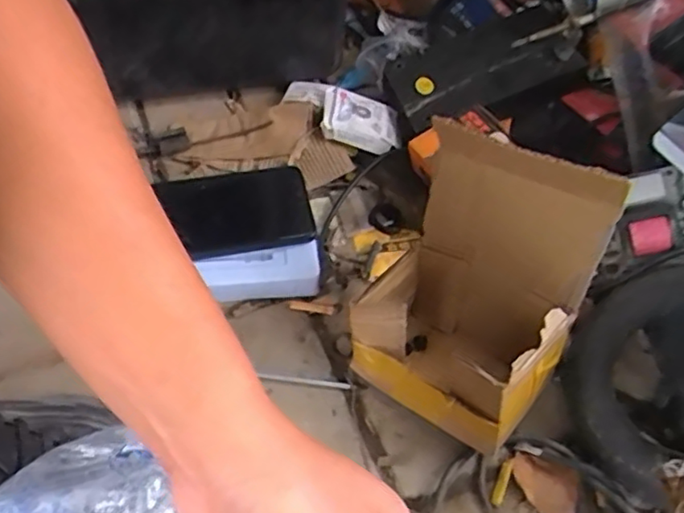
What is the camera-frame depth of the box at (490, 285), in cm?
44.5
